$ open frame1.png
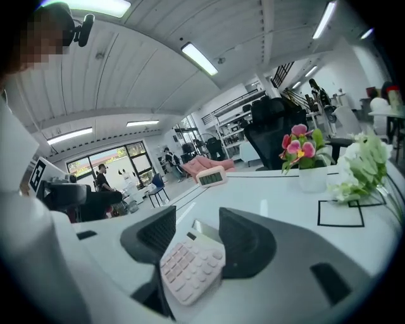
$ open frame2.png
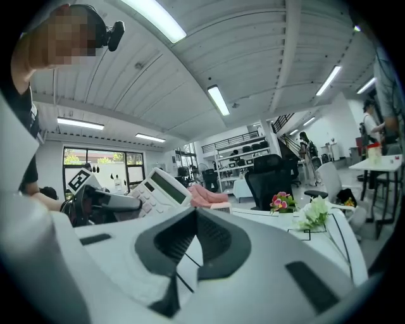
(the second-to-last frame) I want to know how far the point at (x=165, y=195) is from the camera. 2.87 m.
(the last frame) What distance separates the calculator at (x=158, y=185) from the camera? 0.18 m.
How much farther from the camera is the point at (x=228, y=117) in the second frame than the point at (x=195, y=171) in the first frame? 1.74 m.
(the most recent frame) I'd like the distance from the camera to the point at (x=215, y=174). 3.11 m.
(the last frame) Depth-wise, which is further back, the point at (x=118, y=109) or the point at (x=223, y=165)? The point at (x=223, y=165).
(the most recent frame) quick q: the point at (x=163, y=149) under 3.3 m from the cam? No.
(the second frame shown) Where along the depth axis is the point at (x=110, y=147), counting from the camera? 2.96 m.
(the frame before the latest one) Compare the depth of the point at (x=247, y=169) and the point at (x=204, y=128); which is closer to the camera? The point at (x=247, y=169).
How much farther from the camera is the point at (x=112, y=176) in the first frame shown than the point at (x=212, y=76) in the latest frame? 1.51 m.
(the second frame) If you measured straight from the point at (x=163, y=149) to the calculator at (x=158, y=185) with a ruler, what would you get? 4.75 m.
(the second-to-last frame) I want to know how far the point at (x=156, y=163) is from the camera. 4.11 m.
